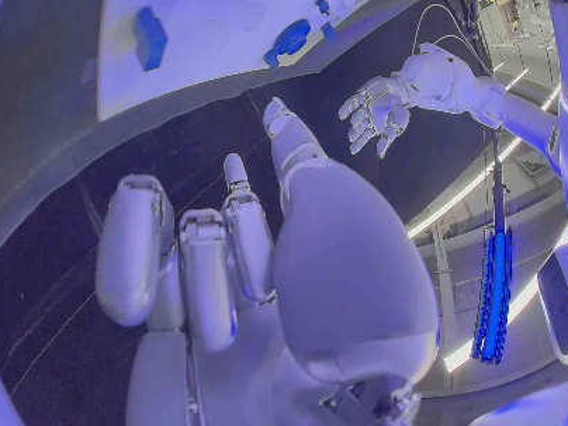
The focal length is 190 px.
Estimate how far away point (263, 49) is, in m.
0.25
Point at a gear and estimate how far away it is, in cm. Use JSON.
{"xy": [290, 40], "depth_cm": 23.5}
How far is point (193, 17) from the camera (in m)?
0.11
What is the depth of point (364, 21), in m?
0.42
